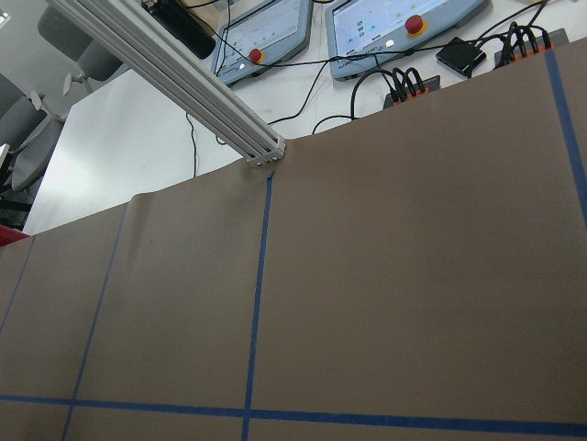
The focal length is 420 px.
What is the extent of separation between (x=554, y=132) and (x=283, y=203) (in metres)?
0.354

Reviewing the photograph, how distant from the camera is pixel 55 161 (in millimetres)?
1549

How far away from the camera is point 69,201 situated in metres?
1.338

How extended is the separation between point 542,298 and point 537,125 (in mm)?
191

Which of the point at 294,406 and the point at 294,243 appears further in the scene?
the point at 294,243

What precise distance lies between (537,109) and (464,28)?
12.01 inches

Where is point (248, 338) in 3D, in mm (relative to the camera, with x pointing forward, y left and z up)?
(573, 63, -161)

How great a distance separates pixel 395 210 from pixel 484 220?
10.5cm

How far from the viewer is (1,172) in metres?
2.016

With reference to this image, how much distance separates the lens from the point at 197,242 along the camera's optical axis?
0.719 m

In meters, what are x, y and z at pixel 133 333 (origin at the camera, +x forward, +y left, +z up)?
(0.719, 0.273, -0.195)

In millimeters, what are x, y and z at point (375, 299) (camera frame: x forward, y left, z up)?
(489, -93, -93)

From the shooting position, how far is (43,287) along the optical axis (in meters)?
0.979

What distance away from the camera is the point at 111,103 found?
146.5 cm

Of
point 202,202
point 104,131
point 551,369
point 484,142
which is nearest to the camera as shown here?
point 551,369

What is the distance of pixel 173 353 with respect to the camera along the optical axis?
644 mm

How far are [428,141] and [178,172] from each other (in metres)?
0.685

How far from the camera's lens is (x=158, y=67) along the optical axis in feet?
1.705

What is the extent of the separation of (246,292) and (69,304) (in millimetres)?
489

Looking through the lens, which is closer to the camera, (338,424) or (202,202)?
(338,424)

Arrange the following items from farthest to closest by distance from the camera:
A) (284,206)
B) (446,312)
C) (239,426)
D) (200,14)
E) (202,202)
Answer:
(200,14), (202,202), (284,206), (239,426), (446,312)

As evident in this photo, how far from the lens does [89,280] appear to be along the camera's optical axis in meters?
0.872
